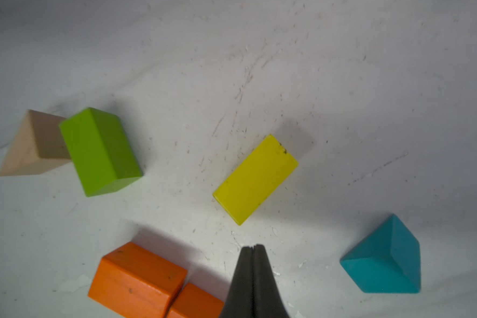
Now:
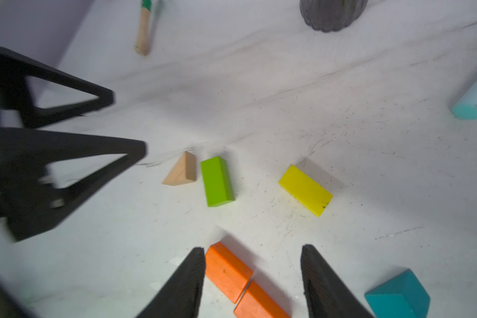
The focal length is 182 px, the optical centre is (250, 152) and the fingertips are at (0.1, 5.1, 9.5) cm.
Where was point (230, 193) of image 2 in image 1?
[132, 167]
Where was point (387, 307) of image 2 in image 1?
[366, 274]
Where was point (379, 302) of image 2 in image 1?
[357, 269]
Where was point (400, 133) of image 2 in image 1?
[371, 25]
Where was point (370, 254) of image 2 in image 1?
[344, 207]
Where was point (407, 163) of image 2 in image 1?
[383, 67]
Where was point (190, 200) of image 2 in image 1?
[70, 191]
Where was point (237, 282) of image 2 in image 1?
[154, 301]
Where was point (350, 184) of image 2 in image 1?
[309, 114]
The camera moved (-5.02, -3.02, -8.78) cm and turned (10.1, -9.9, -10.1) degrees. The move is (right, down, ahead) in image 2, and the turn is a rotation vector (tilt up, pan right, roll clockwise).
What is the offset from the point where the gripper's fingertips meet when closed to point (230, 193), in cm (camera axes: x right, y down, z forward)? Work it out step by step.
In image 1: (132, 167)
Lens distortion: small
With the camera's turn undone = (132, 167) rotated by (-10.1, 9.9, 10.1) degrees = (167, 180)
Disparity in x = 167 − 230 = -63 px
Pixels from centre = 167 − 250 = -83 px
Depth = (focal length × move right − pixels from centre × move ahead) / disparity = (182 × (-5.02) − (-83) × (-8.78)) / (-63) = (-913.64 − 728.74) / (-63) = -1642.38 / (-63) = 26.1 cm
Right of the camera ≈ -3.0 cm
Down from the camera ≈ 5.5 cm
From the fingertips = (right, down, depth) − fingertips = (-3.0, 5.5, 26.1) − (0.1, 5.1, 9.5) = (-3.1, 0.4, 16.6) cm
Would the fingertips close on that exact spot? no
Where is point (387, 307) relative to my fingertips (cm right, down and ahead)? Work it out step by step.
In image 1: (366, 274)
Lens distortion: small
With the camera's turn undone = (366, 274) rotated by (-10.1, 9.9, 10.1) degrees = (408, 381)
Disparity in y = 381 − 307 = 74 px
Pixels from centre = 381 − 152 = 229 px
Depth = (focal length × move down − pixels from centre × move ahead) / disparity = (182 × (-3.02) − 229 × (-8.78)) / 74 = (-549.64 − (-2010.62)) / 74 = 1460.98 / 74 = 19.7 cm
Right of the camera ≈ 14.8 cm
Down from the camera ≈ 15.8 cm
From the fingertips = (right, down, depth) − fingertips = (14.8, 15.8, 19.7) − (0.1, 5.1, 9.5) = (14.7, 10.7, 10.2) cm
Would the fingertips close on that exact spot? no
